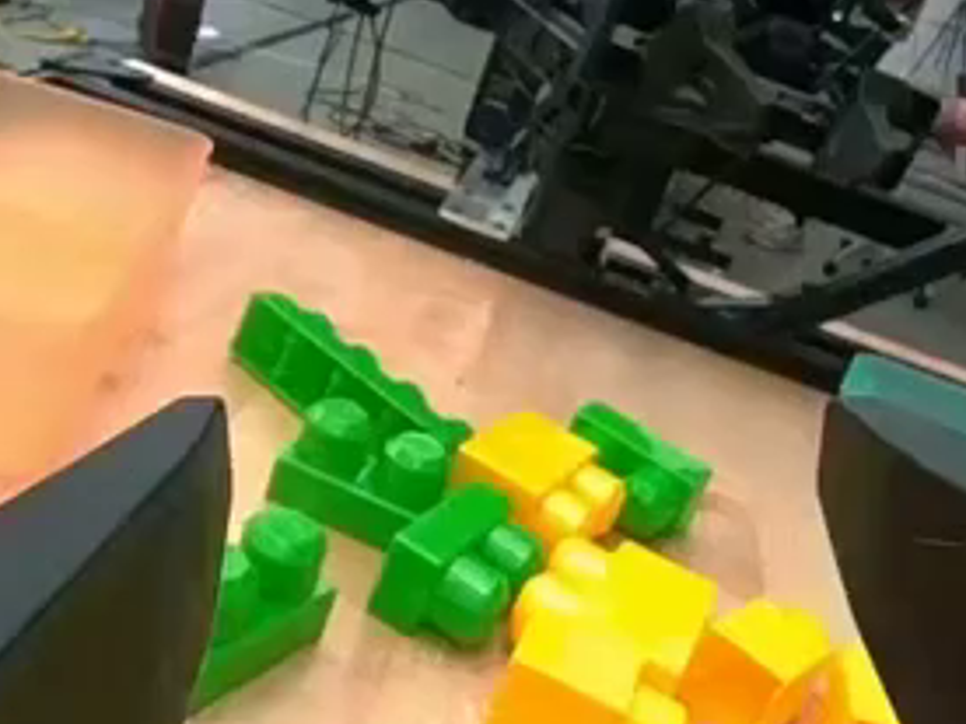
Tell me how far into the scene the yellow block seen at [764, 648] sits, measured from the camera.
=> 38.4cm
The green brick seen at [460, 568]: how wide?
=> 4.4cm
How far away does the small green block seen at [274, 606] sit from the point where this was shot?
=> 34.2cm
